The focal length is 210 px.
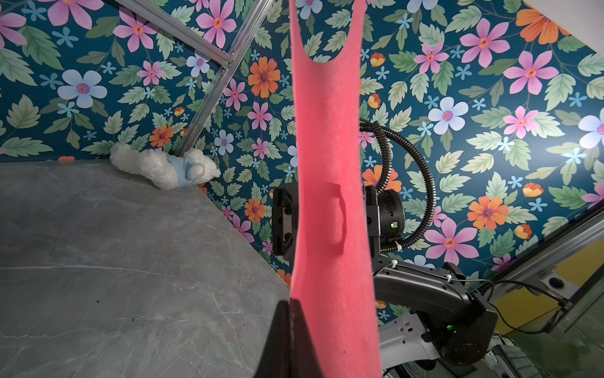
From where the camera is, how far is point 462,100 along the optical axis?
536 mm

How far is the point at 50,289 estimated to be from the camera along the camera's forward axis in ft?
1.151

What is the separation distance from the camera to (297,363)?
62mm

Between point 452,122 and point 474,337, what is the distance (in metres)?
0.467

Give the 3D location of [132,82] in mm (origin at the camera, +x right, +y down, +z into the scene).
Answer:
(-403, -254, 530)

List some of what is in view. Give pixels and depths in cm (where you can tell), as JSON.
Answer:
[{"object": "paper", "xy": [329, 147]}, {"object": "white plush toy", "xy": [164, 170], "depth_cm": 55.4}]

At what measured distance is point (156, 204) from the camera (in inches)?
23.97

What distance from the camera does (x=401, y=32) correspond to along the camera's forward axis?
1.828 ft

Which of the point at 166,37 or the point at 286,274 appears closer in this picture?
the point at 166,37

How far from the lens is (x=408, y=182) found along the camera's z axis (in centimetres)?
61.9

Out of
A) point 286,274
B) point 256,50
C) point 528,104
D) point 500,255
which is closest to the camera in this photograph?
point 528,104

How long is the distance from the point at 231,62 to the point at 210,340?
2.434ft

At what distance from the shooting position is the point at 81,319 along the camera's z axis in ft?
1.154

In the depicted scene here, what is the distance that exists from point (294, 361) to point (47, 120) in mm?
685

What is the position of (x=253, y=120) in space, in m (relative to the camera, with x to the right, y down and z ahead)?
(-0.137, -0.230, 0.746)

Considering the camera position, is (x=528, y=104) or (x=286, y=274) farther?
(x=286, y=274)

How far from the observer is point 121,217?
20.38 inches

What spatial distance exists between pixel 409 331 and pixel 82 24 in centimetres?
79.5
